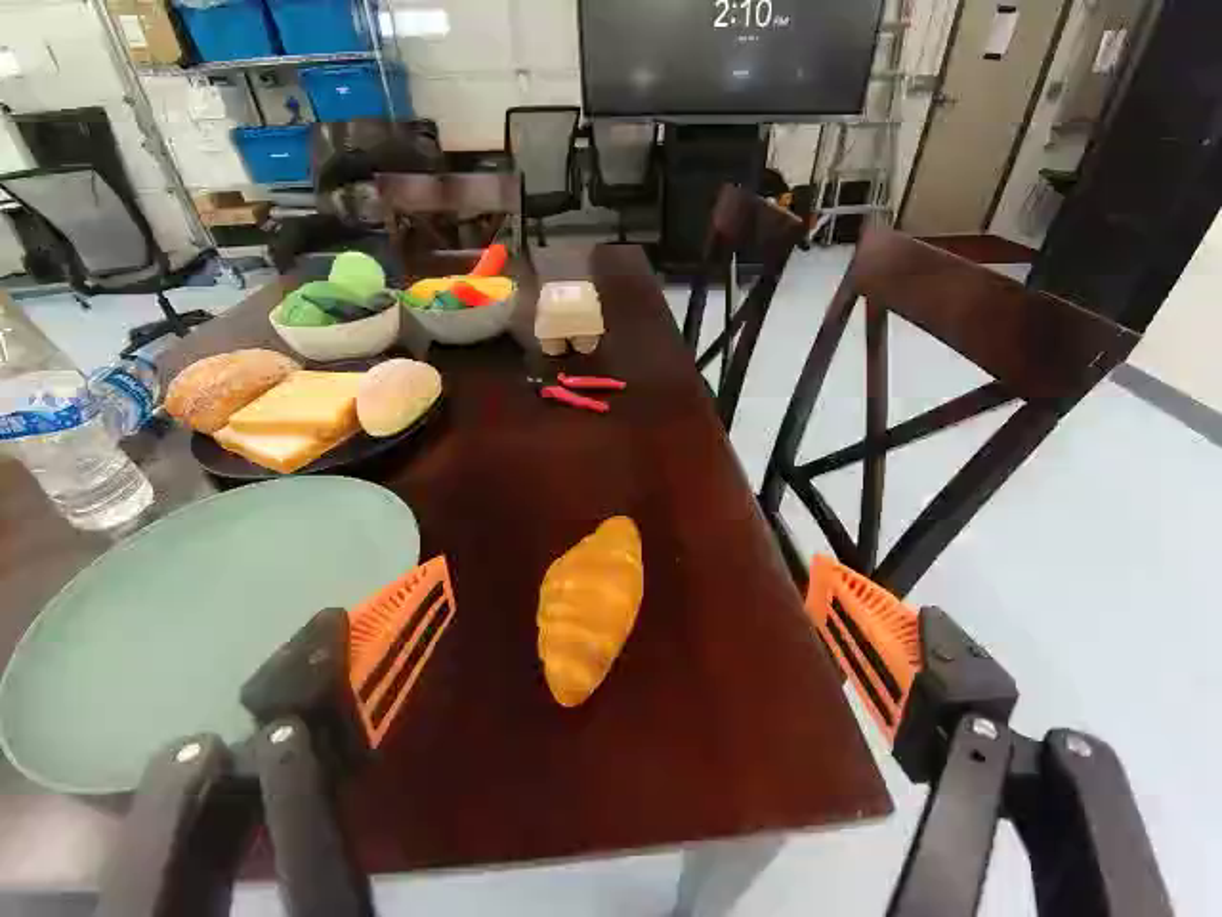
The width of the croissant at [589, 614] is six centimetres.
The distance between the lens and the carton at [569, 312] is sixty centimetres.
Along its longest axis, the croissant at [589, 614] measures eleven centimetres.
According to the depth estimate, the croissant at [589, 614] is twenty-seven centimetres from the camera.
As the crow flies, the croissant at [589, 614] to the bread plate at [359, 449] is thirty-two centimetres.
